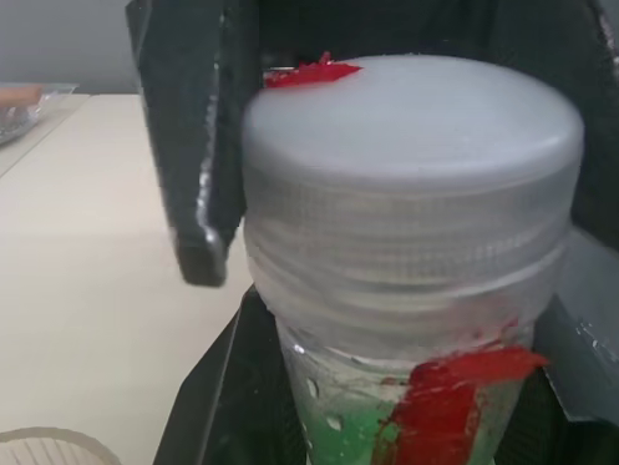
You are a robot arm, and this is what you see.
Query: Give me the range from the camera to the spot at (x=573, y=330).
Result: It's roughly 61 mm from the lens.
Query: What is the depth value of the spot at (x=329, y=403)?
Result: 58 mm, roughly.
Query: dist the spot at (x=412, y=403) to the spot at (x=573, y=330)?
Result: Looks like 24 mm.
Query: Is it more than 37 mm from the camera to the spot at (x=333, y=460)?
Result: yes
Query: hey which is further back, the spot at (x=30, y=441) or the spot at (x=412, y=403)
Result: The spot at (x=30, y=441) is further away.
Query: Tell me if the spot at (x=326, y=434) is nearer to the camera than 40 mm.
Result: no
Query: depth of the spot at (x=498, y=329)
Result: The depth is 54 mm.
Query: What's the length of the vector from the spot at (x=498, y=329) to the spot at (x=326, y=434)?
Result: Somewhere around 25 mm.
